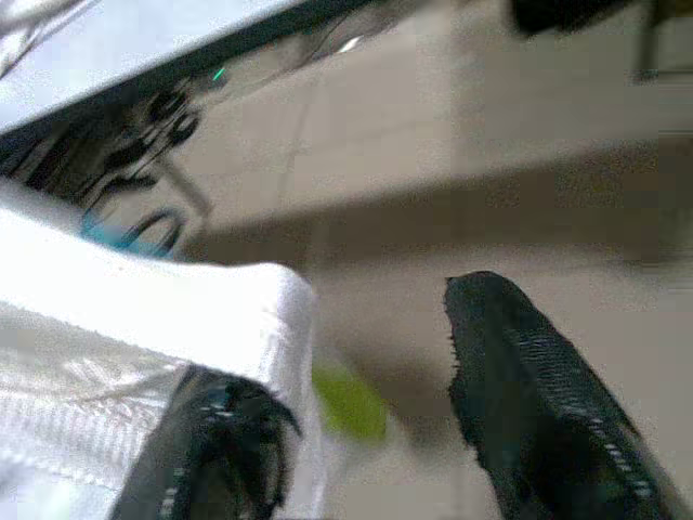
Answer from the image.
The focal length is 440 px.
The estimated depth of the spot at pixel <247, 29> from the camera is 280 mm.
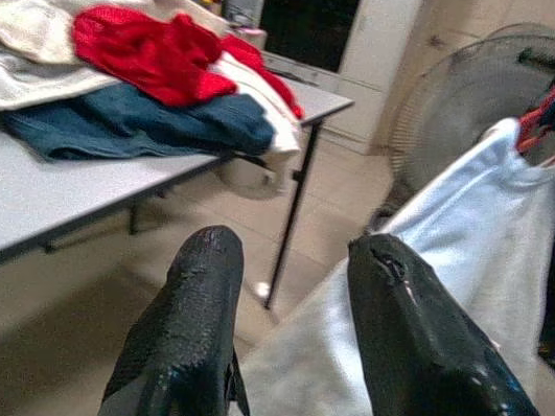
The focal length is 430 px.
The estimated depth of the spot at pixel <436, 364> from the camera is 62 mm.
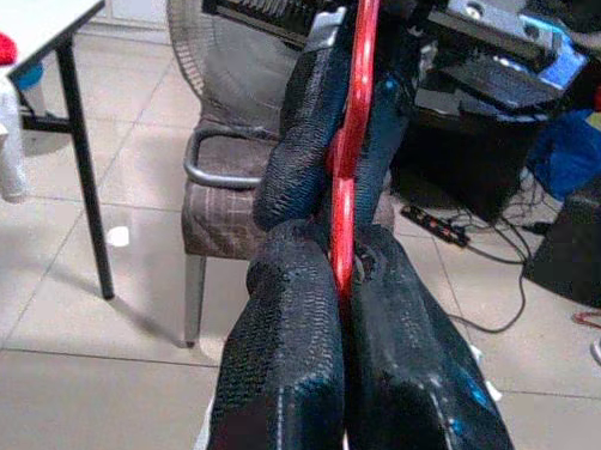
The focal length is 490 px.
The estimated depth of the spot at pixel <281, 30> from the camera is 177 mm.
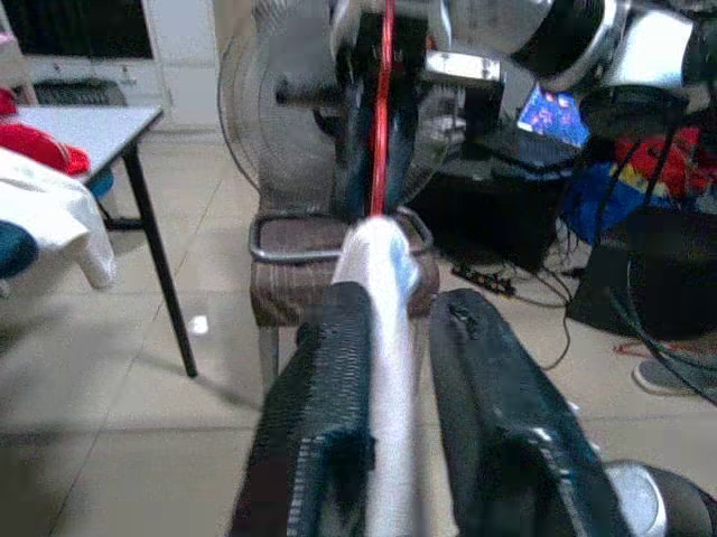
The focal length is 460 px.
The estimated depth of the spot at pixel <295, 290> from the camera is 959 mm.
